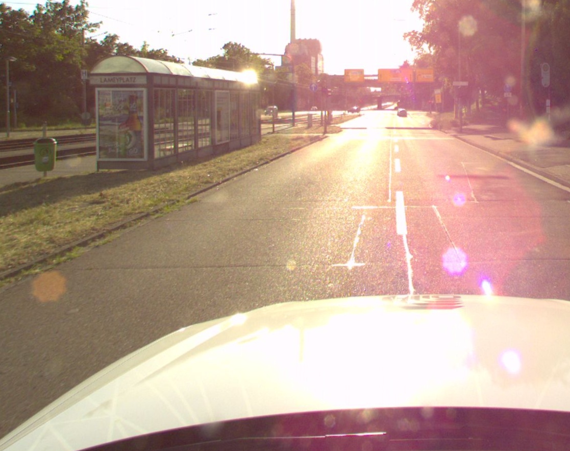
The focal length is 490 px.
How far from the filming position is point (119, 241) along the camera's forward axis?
6.66 metres

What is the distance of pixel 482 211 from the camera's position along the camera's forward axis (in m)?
7.05

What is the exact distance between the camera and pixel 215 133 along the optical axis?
1788 centimetres

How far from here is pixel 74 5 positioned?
64242 mm

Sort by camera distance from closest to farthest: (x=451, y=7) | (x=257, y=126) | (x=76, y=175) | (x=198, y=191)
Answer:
(x=198, y=191), (x=76, y=175), (x=257, y=126), (x=451, y=7)

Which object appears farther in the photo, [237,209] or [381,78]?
[381,78]

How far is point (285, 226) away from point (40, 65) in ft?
197

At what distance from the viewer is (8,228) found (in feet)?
25.6

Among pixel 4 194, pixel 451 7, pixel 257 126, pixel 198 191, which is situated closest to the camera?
pixel 198 191

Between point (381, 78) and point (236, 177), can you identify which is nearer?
point (236, 177)

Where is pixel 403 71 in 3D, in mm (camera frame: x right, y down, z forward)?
(14438, -18305, 57824)

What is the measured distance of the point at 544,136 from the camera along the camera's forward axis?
20.8m

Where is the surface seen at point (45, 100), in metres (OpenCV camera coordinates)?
(-25.16, -13.97, 60.77)

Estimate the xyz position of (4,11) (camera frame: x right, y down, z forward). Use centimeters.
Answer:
(-2791, -2198, 5615)

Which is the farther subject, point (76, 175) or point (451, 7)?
point (451, 7)

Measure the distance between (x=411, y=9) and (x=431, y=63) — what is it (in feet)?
43.7

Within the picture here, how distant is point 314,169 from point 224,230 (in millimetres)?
6407

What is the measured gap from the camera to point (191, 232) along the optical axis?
6913mm

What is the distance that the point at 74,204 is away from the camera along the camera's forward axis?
9.37 m

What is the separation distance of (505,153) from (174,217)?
35.9 feet

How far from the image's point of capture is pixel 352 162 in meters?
14.1

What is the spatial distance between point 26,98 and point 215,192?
59.3 metres

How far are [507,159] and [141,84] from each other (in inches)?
416
